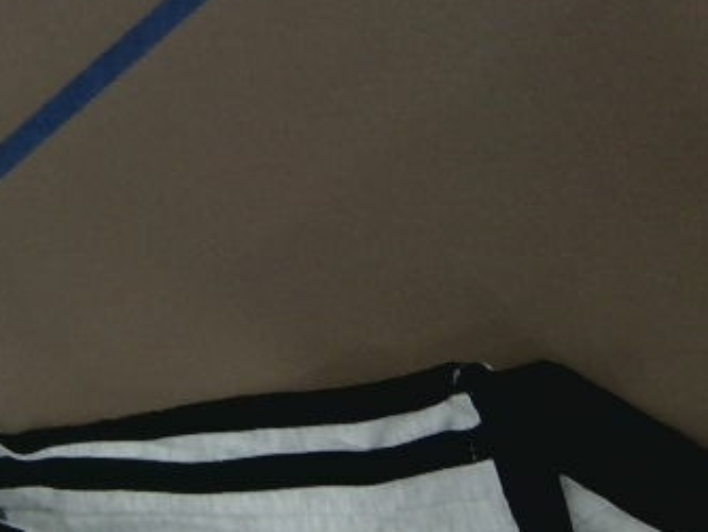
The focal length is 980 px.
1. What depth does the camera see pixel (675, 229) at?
29.3 cm
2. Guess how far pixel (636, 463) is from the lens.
30.0 cm
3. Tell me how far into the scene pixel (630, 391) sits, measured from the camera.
30.1 cm
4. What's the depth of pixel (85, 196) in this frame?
33.0 cm
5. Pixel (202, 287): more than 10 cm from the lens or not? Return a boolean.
True
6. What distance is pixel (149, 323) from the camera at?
32.9 cm
